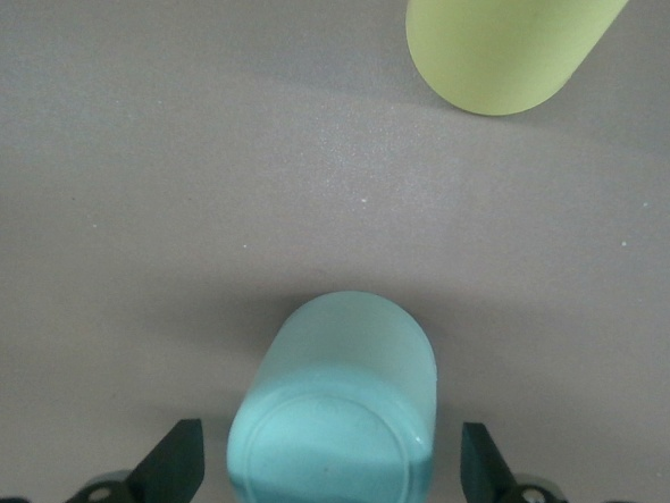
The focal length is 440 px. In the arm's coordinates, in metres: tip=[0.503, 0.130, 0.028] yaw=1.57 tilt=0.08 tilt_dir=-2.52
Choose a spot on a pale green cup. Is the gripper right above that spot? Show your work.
Pale green cup: at (336, 444)
Where the gripper would land: (337, 434)
Gap right in the picture ≈ 0.005 m
Gap up in the picture ≈ 0.020 m (as if seen from straight overhead; perspective puts the point's pixel below the landing spot)
Picture right, in the arm's axes = (cos(yaw), sin(yaw)) = (cos(1.57), sin(1.57)) = (0.001, 1.000)
Picture up, in the arm's axes = (-sin(yaw), cos(yaw)) = (-1.000, 0.001)
Move = gap right * picture right + gap up * picture up = 0.005 * (0.001, 1.000) + 0.020 * (-1.000, 0.001) = (-0.020, 0.005) m
New position = tip + move = (0.503, 0.130) + (-0.020, 0.005) = (0.483, 0.135) m
Length of the move = sqrt((-0.020)^2 + 0.005^2) = 0.021 m
Lined up (within 0.02 m)? 0.021 >= 0.02, so no
